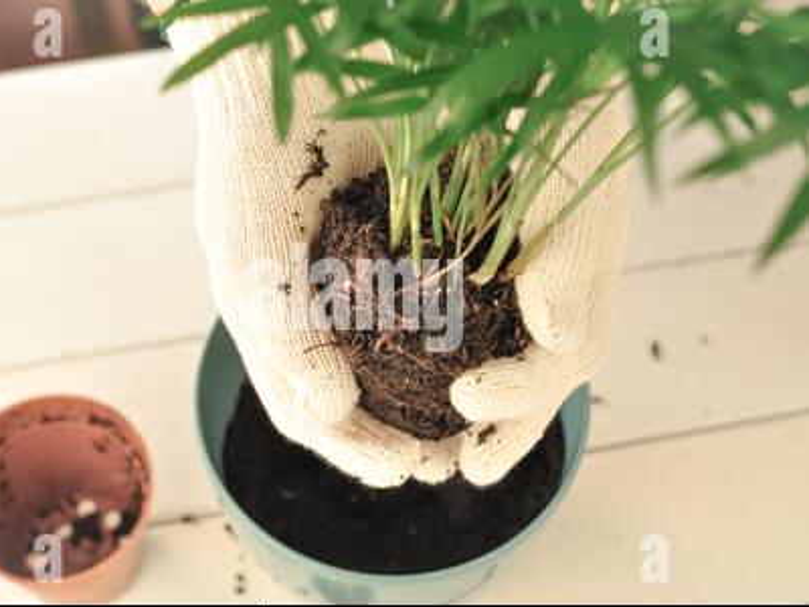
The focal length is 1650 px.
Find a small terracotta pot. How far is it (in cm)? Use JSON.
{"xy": [55, 498], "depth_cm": 80.2}
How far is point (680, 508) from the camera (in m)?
0.800
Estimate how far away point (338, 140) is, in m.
0.693
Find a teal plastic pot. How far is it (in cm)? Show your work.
Location: (334, 577)
Endpoints: (205, 456), (508, 553)
Size in pixels = √((508 - 205)² + (553 - 456)²) = 318 px
Physical size ≈ 13.9 cm
Distance = focal length × physical size / size in pixels = 1650 × 13.9 / 318 = 72.1 cm
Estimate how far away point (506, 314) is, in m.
0.649
